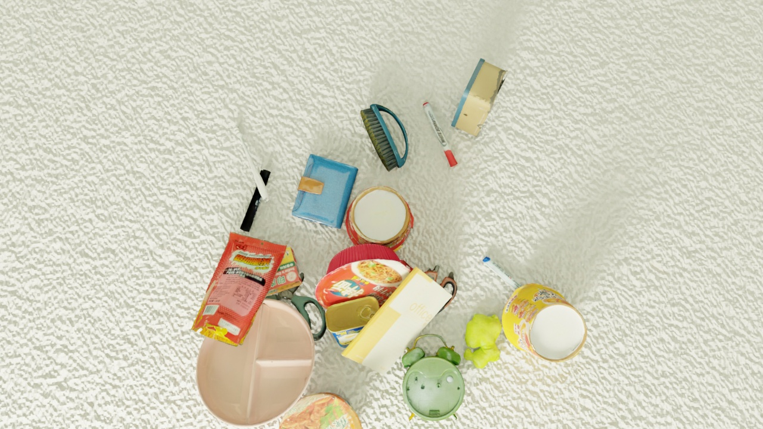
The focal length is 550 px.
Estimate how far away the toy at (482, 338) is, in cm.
106.5
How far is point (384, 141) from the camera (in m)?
1.08
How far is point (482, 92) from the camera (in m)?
1.03
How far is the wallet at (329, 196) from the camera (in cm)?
110.5
